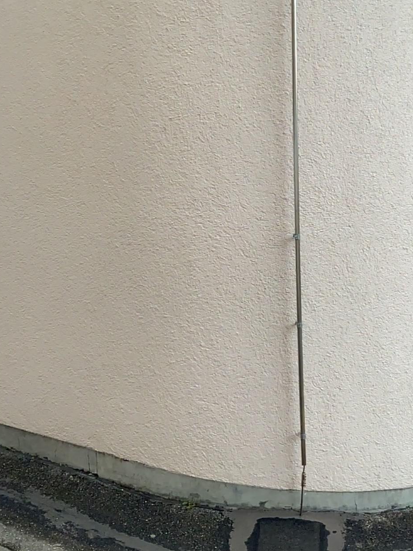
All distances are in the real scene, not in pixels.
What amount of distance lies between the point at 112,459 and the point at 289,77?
81.2 inches

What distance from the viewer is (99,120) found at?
11.1ft

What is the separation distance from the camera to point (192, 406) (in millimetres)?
3399

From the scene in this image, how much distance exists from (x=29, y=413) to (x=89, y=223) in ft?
3.71

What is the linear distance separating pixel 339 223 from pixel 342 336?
529 mm

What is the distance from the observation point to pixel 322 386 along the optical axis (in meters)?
3.31

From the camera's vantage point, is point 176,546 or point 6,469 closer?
point 176,546

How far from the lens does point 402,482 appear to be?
3537 mm

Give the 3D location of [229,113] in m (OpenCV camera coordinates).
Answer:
(0.10, -0.73, 3.15)

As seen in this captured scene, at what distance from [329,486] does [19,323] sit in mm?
1800

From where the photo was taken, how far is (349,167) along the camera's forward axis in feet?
10.5

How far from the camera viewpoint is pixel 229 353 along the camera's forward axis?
10.9 ft

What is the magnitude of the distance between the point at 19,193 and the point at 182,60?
1174 mm

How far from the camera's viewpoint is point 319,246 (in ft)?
10.5

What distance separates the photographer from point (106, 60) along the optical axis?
131 inches

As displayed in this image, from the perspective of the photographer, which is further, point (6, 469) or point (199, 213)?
point (6, 469)

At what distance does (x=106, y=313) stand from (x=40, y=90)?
3.85ft

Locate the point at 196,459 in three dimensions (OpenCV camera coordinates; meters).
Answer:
(-0.05, 0.87, 3.44)

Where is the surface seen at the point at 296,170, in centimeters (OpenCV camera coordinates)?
(40, -47, 314)

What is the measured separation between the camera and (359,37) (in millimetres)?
3154
